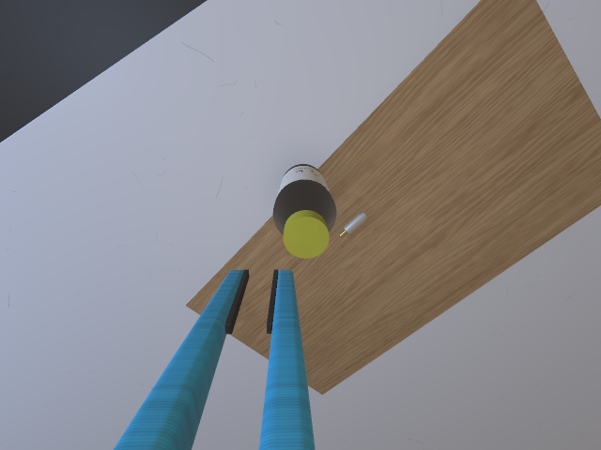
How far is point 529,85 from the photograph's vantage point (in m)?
0.260

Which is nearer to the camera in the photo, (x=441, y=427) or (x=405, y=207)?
(x=405, y=207)

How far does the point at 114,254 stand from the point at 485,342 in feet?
1.878

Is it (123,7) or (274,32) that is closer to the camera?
(274,32)

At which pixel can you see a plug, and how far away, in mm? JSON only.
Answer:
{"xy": [354, 224], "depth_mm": 306}

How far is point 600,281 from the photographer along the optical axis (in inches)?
13.95

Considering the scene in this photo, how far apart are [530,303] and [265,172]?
43.0cm

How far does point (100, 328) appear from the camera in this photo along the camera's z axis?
383 mm

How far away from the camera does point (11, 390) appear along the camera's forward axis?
0.436 meters

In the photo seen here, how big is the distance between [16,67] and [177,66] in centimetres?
123.5

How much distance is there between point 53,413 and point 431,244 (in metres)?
0.726

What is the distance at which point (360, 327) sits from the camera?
1.257 ft

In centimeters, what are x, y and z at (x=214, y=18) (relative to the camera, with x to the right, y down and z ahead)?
(-8.3, -20.0, 23.8)

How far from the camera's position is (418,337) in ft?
1.288

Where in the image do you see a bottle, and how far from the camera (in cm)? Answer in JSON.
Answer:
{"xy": [304, 223], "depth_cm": 15.6}

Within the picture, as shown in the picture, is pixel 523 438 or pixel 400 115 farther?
pixel 523 438

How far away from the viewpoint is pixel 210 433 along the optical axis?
0.485m

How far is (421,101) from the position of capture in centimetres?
26.5

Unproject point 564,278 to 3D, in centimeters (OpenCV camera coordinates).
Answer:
(37.7, 7.7, 35.2)
